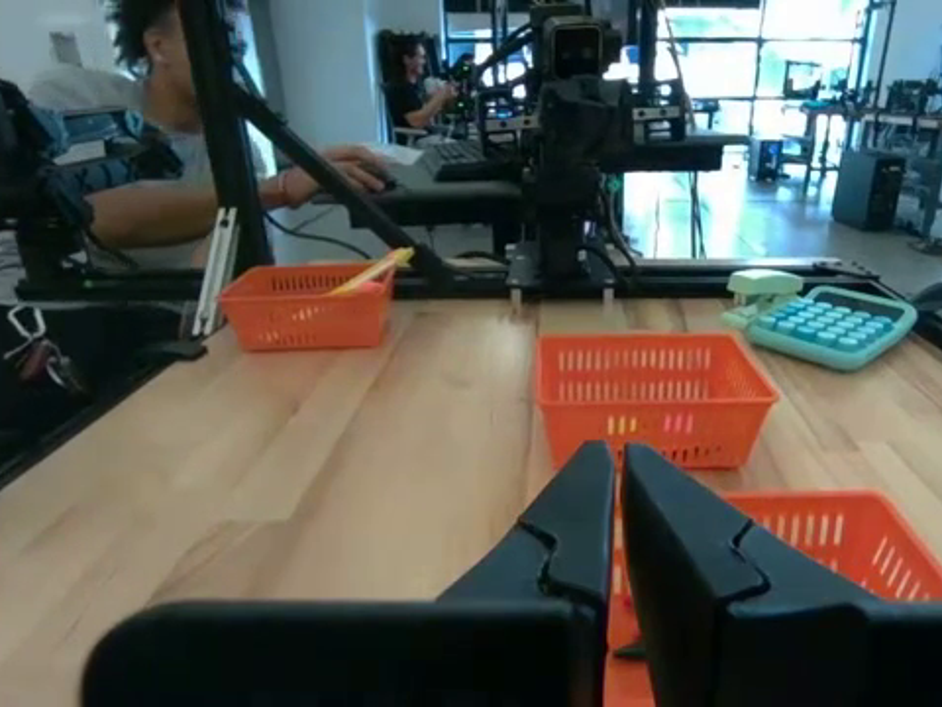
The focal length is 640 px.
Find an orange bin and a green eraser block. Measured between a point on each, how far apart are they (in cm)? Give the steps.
Orange bin: pixel (289, 317), depth ~ 59.2 cm
Green eraser block: pixel (752, 283), depth ~ 65.5 cm
Gap in the image plane ~ 44.9 cm
Depth gap = 65.5 - 59.2 = 6.3 cm
Distance = sqrt(gap in the image plane**2 + depth gap**2) = sqrt(44.9**2 + 6.3**2) = 45.3 cm
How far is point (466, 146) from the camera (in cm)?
134.7
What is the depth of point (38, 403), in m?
0.488
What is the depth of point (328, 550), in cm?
34.6
